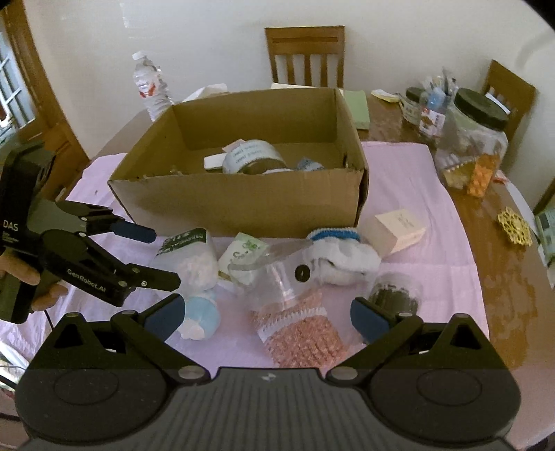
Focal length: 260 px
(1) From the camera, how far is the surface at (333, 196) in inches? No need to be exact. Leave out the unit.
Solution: 10
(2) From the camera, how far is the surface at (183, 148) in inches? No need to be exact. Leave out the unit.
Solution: 18
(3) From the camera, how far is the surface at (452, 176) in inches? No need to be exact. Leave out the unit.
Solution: 12
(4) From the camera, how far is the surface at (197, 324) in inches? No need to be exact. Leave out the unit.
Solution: 8
